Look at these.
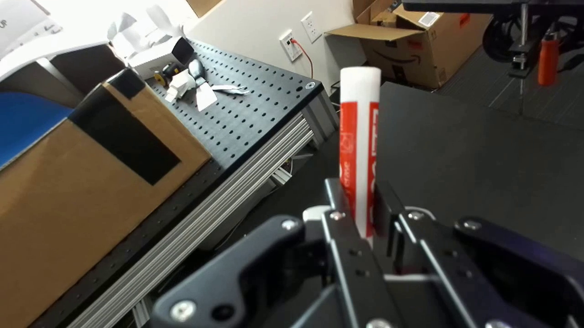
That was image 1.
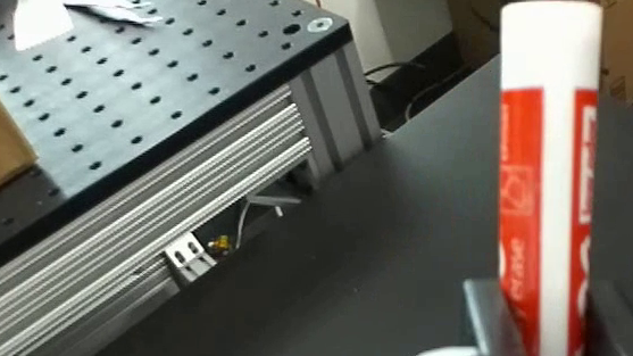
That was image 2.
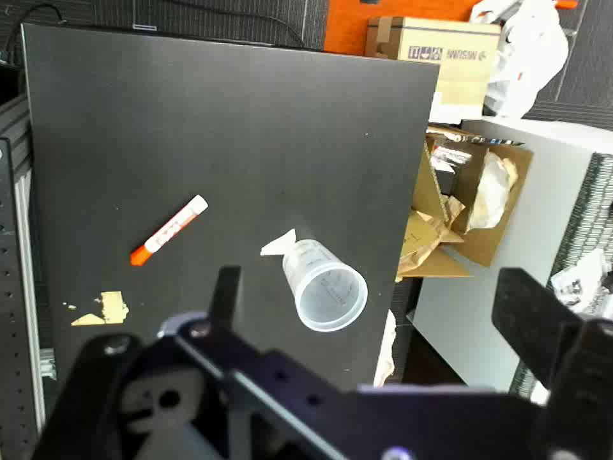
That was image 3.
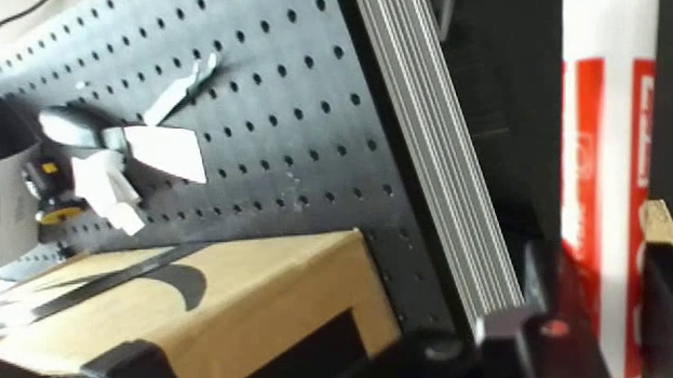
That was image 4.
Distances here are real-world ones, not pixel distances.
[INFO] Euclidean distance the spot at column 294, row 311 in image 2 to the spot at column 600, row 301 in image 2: 30 cm
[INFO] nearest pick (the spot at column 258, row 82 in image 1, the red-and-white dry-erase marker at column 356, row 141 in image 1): The red-and-white dry-erase marker at column 356, row 141 in image 1
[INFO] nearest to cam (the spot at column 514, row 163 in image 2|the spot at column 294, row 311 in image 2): The spot at column 514, row 163 in image 2
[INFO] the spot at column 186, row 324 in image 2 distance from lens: 46 cm
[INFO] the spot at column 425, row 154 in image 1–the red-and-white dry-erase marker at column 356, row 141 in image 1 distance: 30 cm
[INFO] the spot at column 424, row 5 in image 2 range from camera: 158 cm
